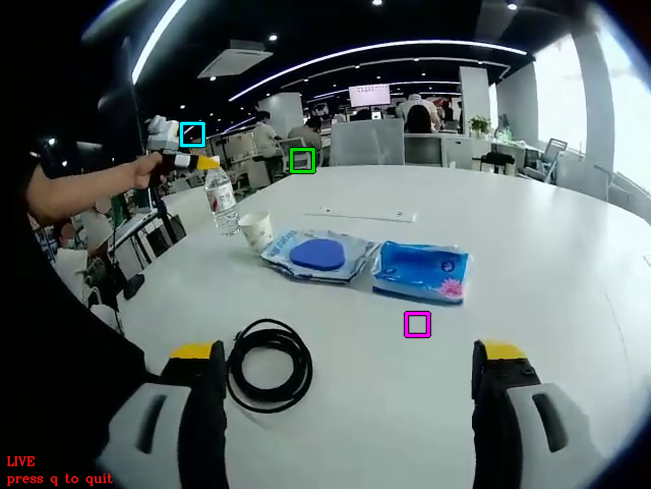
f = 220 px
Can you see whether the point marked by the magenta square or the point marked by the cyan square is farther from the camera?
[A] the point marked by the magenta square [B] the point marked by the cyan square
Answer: B
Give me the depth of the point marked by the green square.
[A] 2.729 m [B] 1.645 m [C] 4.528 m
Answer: A
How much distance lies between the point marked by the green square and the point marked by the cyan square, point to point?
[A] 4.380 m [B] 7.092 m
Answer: A
